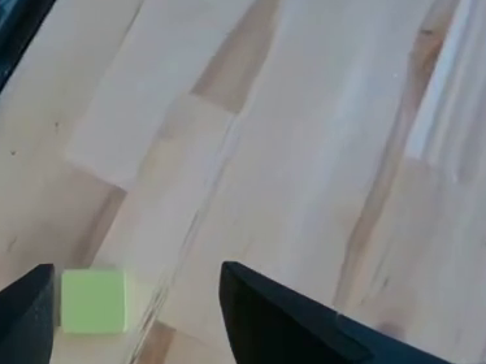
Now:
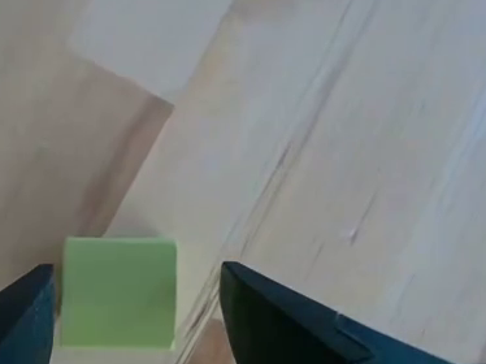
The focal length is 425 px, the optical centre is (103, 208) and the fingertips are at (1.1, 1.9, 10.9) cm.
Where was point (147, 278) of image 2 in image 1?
[111, 289]
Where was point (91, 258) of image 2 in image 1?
[79, 280]
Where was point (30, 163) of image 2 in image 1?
[39, 228]
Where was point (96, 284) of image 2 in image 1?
[82, 294]
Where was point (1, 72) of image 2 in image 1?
[21, 174]
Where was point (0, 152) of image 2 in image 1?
[20, 223]
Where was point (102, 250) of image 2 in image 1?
[85, 275]
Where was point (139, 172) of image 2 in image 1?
[108, 233]
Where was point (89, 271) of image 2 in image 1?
[78, 287]
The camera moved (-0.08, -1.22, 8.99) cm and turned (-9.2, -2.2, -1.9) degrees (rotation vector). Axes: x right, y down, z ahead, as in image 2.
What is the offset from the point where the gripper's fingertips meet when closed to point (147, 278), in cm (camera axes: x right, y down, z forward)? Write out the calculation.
In image 1: (111, 289)
Lens distortion: small
Corrected for the turn = (111, 289) rotated by (9.2, 2.2, 1.9) degrees = (126, 220)
Disparity in y = 220 - 278 = -58 px
Pixels from centre = 220 - 208 = 12 px
Depth = (focal length * move down - pixels from centre * move ahead) / disparity = (425 * (-1.22) - 12 * 8.99) / (-58) = (-518.5 - 107.88) / (-58) = -626.38 / (-58) = 10.8 cm
Right of the camera = (x - centre x) * depth / focal length = (147 - 103) * 10.8 / 425 = 1.1 cm
Down from the camera = (y - centre y) * depth / focal length = (278 - 208) * 10.8 / 425 = 1.8 cm
From the fingertips = (right, down, depth) - fingertips = (1.1, 1.8, 10.8) - (1.1, 1.9, 10.9) = (0.0, -0.1, -0.1) cm
Between the fingers? yes
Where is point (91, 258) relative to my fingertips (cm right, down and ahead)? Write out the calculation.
In image 1: (79, 280)
Lens distortion: small
Corrected for the turn = (79, 280) rotated by (9.2, 2.2, 1.9) degrees = (94, 210)
Disparity in y = 210 - 258 = -48 px
Pixels from centre = 210 - 208 = 2 px
Depth = (focal length * move down - pixels from centre * move ahead) / disparity = (425 * (-1.22) - 2 * 8.99) / (-48) = (-518.5 - 17.98) / (-48) = -536.48 / (-48) = 11.2 cm
Right of the camera = (x - centre x) * depth / focal length = (91 - 103) * 11.2 / 425 = -0.3 cm
Down from the camera = (y - centre y) * depth / focal length = (258 - 208) * 11.2 / 425 = 1.3 cm
From the fingertips = (right, down, depth) - fingertips = (-0.3, 1.3, 11.2) - (1.1, 1.9, 10.9) = (-1.4, -0.6, 0.3) cm
Between the fingers? yes
